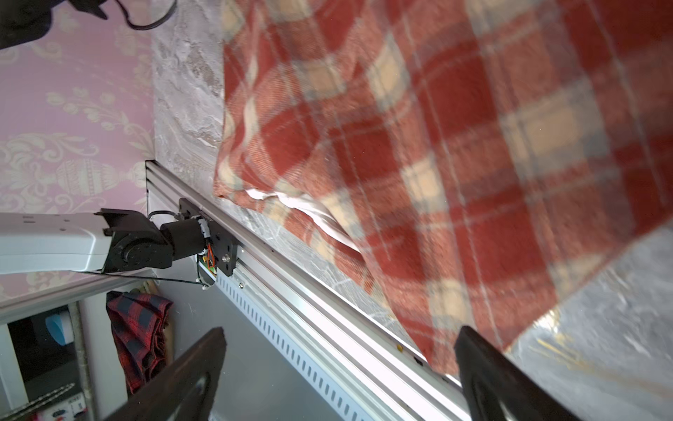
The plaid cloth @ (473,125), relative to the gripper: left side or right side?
Right for the plaid cloth @ (473,125).
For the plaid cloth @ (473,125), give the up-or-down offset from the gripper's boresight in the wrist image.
Go 63 mm up.
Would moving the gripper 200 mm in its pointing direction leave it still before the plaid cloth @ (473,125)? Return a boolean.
false
